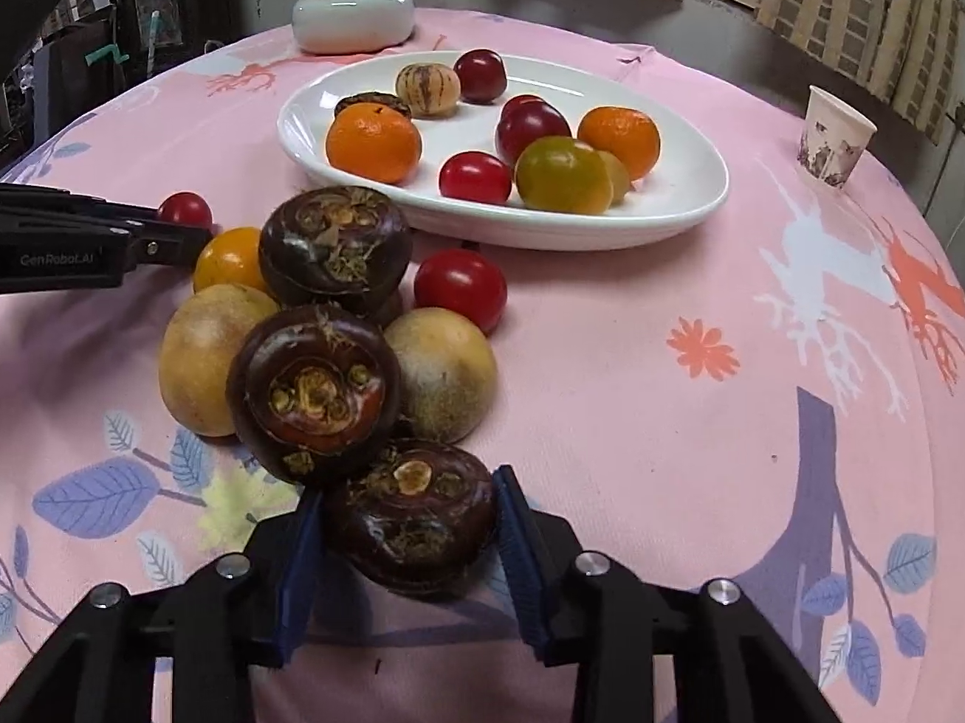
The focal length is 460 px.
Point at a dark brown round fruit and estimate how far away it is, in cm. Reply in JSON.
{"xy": [414, 520], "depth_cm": 9.9}
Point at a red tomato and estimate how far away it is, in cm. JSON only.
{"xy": [476, 177], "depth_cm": 17.4}
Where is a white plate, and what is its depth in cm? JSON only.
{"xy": [685, 187], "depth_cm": 20.8}
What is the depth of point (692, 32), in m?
0.63
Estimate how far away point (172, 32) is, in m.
1.03
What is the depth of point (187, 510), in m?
0.12
